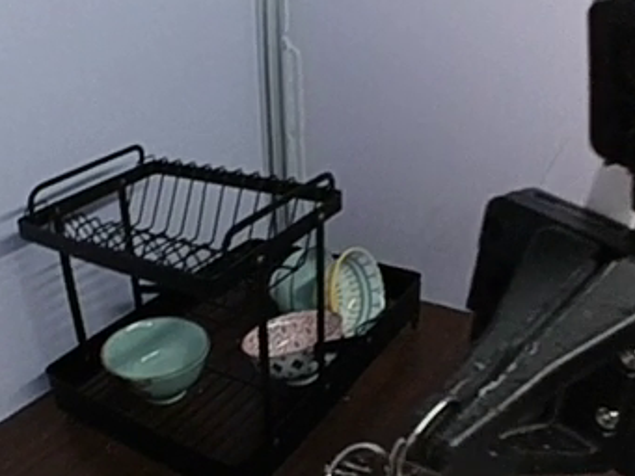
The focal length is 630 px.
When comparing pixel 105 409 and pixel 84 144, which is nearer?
pixel 105 409

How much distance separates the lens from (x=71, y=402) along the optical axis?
2.094 ft

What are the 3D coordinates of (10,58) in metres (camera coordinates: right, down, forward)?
(-0.335, -0.189, 0.605)

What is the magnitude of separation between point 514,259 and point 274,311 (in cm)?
64.6

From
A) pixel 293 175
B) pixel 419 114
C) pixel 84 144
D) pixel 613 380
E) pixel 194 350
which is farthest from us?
pixel 293 175

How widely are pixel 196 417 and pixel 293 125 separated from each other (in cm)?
52.0

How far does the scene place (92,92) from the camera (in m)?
0.71

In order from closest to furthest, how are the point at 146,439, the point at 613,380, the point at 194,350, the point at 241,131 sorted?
the point at 613,380
the point at 146,439
the point at 194,350
the point at 241,131

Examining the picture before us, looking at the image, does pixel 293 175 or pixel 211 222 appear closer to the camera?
pixel 211 222

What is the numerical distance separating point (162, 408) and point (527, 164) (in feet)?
1.82

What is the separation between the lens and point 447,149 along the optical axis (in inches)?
34.09

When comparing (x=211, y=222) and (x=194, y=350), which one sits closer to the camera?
(x=194, y=350)

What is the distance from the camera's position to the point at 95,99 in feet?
2.35

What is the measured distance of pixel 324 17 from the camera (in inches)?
35.46

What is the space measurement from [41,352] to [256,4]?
0.59 m

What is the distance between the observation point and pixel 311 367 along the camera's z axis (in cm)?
65.6

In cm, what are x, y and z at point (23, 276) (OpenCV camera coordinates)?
(-34.3, 4.6, 67.6)

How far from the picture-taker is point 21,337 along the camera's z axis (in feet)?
2.25

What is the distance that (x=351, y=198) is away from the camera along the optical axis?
997 millimetres

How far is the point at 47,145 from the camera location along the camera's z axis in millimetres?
672

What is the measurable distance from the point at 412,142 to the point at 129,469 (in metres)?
0.58

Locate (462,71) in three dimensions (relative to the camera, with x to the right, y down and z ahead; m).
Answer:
(0.195, -0.225, 0.810)

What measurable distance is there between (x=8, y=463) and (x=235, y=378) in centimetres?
28.1
